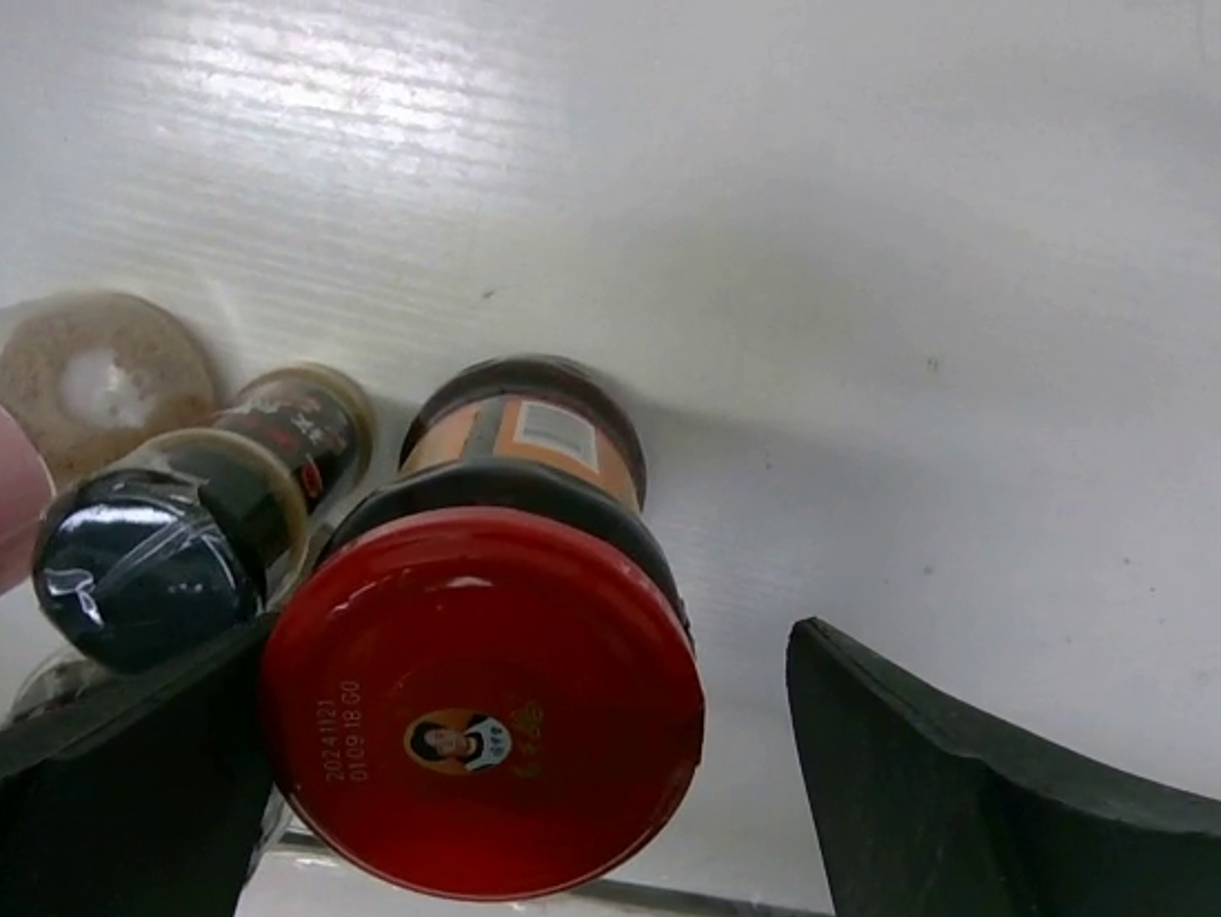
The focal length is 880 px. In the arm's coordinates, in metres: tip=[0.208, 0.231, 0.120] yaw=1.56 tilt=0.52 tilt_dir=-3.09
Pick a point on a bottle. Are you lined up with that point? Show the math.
Bottle: pixel (185, 538)
Going straight down, the gripper lands at: (538, 638)
Error right in the image ≈ -0.059 m
Error up in the image ≈ 0.017 m
Image right, in the arm's axes = (cos(yaw), sin(yaw)) = (cos(1.56), sin(1.56)) = (0.011, 1.000)
Image up, in the arm's axes = (-sin(yaw), cos(yaw)) = (-1.000, 0.011)
Move = error right × image right + error up × image up = -0.059 × (0.011, 1.000) + 0.017 × (-1.000, 0.011) = (-0.018, -0.059) m
New position = tip + move = (0.208, 0.231) + (-0.018, -0.059) = (0.190, 0.172) m
Distance to move = √((-0.018)² + (-0.059)²) = 0.062 m
Lined up (within 0.02 m)? 0.062 ≥ 0.02, so no
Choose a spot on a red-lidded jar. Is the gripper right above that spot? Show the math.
Red-lidded jar: pixel (487, 704)
Going straight down, the gripper lands at: (538, 638)
Error right in the image ≈ -0.004 m
Error up in the image ≈ 0.004 m
Image right, in the arm's axes = (cos(yaw), sin(yaw)) = (cos(1.56), sin(1.56)) = (0.011, 1.000)
Image up, in the arm's axes = (-sin(yaw), cos(yaw)) = (-1.000, 0.011)
Move = error right × image right + error up × image up = -0.004 × (0.011, 1.000) + 0.004 × (-1.000, 0.011) = (-0.004, -0.004) m
New position = tip + move = (0.208, 0.231) + (-0.004, -0.004) = (0.204, 0.227) m
Distance to move = √((-0.004)² + (-0.004)²) = 0.006 m
Lined up (within 0.02 m)? 0.006 < 0.02, so yes
